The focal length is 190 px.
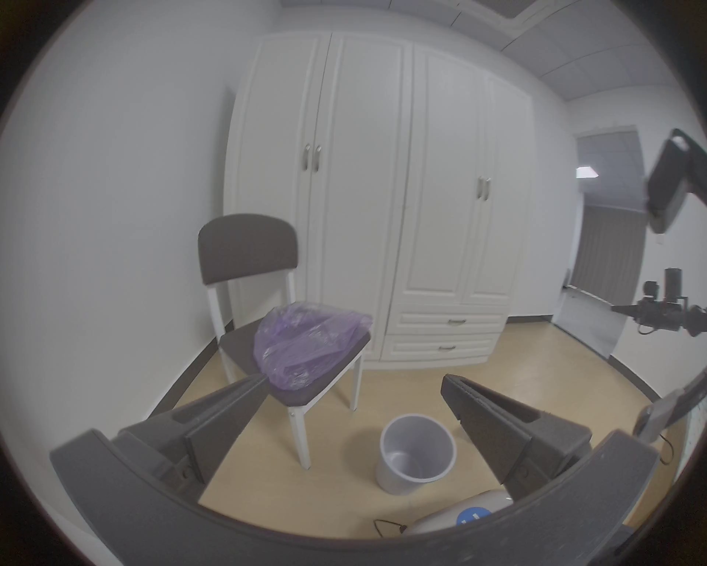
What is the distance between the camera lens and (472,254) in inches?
33.61

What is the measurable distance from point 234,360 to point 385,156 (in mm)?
908

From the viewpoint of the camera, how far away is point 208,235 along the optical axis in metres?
0.450

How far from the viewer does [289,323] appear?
0.530 metres

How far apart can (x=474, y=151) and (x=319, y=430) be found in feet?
4.664

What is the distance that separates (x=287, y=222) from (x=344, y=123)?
0.475 metres

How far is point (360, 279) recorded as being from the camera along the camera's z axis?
860 mm

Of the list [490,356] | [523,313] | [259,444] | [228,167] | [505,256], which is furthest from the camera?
[523,313]

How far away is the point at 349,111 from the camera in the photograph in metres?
0.623

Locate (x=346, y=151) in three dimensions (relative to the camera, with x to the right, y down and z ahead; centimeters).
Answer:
(-2.7, -53.9, 68.1)

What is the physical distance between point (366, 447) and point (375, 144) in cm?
121.7

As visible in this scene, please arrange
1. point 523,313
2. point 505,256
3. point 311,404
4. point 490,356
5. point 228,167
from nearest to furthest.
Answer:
point 311,404 → point 228,167 → point 505,256 → point 490,356 → point 523,313

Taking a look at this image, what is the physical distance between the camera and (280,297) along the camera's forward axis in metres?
0.859

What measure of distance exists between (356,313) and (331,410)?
0.490m

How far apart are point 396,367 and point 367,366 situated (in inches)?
6.91

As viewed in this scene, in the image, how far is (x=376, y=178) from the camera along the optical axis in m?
0.724

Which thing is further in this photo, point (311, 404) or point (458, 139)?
point (458, 139)

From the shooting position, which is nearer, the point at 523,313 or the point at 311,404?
the point at 311,404

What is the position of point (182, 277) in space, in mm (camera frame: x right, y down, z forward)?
(-823, -30, 726)

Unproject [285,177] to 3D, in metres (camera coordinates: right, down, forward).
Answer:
(-0.277, -0.436, 0.698)

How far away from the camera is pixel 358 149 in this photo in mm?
681

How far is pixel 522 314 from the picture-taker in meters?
1.685
